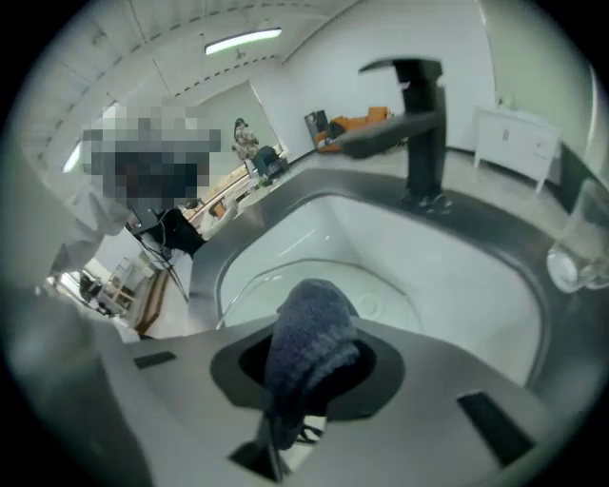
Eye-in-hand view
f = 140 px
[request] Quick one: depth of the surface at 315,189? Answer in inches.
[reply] Close to 12.6in.
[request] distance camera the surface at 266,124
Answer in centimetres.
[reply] Close to 282.2cm.
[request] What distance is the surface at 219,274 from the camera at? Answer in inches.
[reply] The depth is 9.8in.
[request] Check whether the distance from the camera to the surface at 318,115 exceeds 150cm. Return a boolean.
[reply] true
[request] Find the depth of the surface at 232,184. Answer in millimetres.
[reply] It's 3283mm away.
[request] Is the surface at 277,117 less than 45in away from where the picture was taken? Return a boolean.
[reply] false
